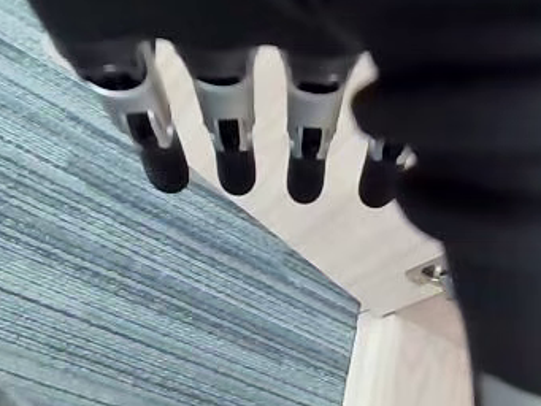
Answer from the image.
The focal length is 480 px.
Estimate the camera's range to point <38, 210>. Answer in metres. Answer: 0.468 m
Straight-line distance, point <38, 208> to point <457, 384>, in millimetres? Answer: 462 mm
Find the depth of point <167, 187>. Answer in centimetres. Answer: 17.4 cm
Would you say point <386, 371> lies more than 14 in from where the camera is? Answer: yes
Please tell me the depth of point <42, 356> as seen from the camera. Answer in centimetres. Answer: 41.0 cm
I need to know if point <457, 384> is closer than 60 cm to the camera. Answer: yes
